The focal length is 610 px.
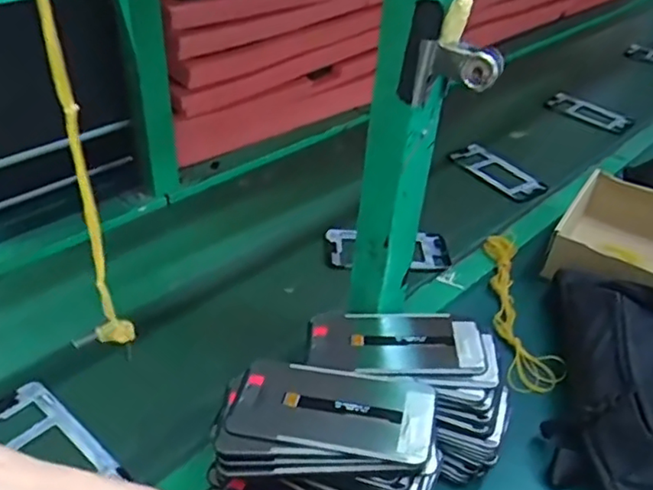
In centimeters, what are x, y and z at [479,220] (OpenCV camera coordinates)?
(21.9, -3.6, 87.6)

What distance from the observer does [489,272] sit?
2.489 feet

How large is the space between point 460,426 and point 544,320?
0.706ft

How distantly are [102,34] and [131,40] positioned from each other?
54 millimetres

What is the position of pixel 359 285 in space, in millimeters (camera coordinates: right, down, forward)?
(32, 39, 590)

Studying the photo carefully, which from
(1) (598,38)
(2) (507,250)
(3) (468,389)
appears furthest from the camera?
(1) (598,38)

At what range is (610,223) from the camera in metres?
0.860

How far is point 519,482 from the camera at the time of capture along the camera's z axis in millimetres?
545

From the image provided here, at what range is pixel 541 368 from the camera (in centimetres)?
64.1

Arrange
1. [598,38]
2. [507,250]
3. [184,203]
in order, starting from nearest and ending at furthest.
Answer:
[507,250]
[184,203]
[598,38]

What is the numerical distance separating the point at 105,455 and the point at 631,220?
0.720 meters

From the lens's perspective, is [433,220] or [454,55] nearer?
[454,55]

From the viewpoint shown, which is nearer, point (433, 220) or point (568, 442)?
point (568, 442)

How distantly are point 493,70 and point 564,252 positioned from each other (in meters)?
0.372

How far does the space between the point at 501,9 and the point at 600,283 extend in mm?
1171

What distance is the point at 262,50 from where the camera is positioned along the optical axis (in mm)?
1021

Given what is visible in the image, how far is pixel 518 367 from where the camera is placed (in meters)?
0.651

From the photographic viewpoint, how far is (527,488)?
0.541 m

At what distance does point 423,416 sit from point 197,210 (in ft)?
1.679

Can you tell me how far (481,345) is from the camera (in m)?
0.555

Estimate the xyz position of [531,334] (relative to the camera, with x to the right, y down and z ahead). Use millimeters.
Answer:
(221, 96, 661)

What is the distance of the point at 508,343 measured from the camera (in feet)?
2.190

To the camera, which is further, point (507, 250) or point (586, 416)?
point (507, 250)
